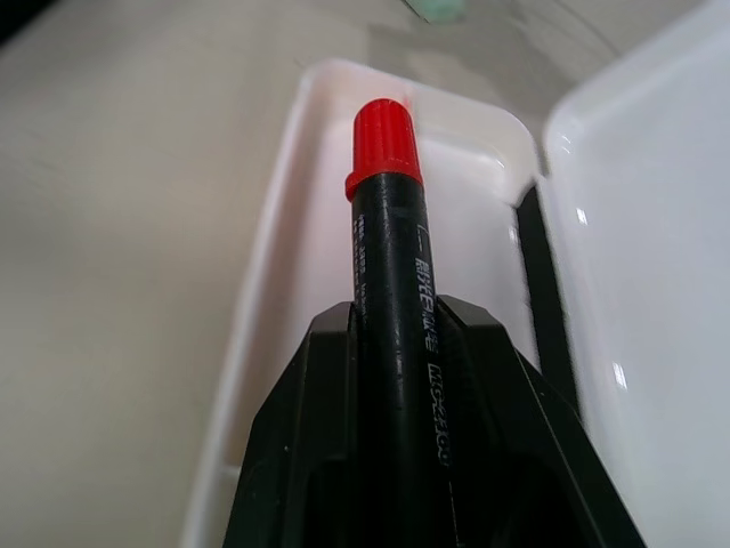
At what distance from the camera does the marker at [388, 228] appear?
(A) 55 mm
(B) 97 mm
B
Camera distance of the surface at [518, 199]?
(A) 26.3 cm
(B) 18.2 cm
B
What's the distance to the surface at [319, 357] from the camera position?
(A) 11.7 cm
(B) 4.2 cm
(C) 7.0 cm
C
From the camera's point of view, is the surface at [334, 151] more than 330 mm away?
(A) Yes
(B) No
B
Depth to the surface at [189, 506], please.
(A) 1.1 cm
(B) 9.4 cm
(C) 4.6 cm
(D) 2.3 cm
B
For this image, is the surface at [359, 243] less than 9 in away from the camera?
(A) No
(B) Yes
B
